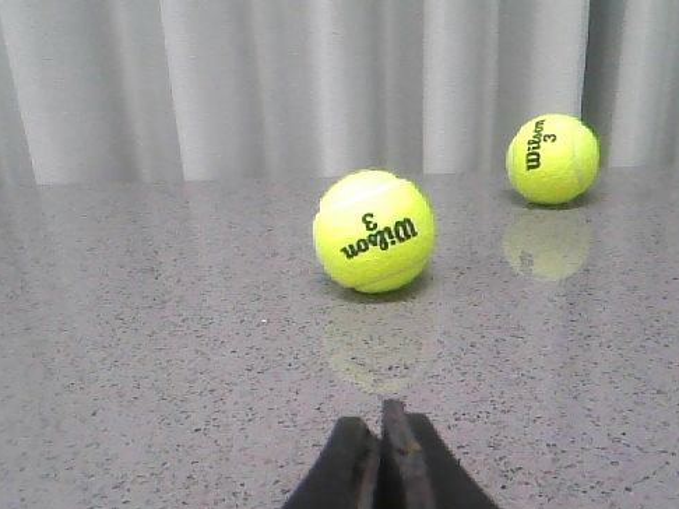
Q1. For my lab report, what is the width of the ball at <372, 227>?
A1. 6.6 centimetres

